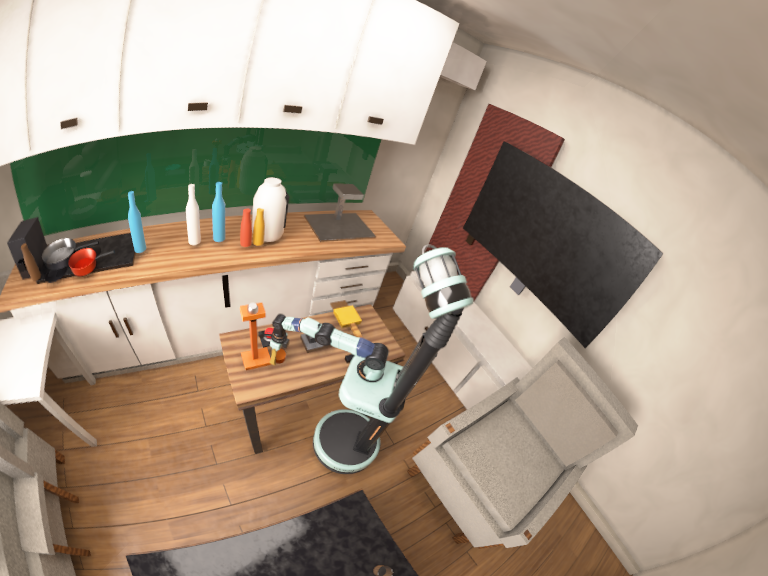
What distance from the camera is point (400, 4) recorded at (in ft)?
3.640

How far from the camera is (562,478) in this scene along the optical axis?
135.1cm

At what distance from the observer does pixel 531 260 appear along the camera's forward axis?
6.427 feet

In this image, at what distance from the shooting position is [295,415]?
6.183 feet

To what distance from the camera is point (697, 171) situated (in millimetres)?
952

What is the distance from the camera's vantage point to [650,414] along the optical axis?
1.356 meters

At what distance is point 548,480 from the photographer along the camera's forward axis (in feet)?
4.532

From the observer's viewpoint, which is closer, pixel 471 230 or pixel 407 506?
pixel 407 506

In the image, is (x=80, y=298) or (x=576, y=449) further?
(x=576, y=449)

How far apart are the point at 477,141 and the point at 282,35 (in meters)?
1.776

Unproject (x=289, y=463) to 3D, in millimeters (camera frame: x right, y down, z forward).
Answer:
(-607, 1127, 1610)

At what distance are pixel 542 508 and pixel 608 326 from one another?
1.279 m

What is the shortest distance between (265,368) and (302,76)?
146.8cm

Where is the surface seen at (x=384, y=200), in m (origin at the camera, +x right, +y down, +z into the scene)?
(0.005, -0.851, 2.803)

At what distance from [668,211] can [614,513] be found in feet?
8.034

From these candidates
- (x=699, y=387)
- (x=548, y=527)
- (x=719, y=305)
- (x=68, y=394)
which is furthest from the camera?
(x=548, y=527)

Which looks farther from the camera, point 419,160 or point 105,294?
point 419,160

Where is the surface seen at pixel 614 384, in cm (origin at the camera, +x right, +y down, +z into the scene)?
(167.2, 70.0, 161.8)

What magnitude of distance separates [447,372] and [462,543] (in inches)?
55.19

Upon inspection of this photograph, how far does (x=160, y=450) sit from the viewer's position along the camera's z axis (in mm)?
1323

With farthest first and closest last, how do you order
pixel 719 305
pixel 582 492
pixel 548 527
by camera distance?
1. pixel 582 492
2. pixel 548 527
3. pixel 719 305

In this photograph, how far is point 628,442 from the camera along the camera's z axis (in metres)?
1.481

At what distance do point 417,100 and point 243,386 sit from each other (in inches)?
74.98
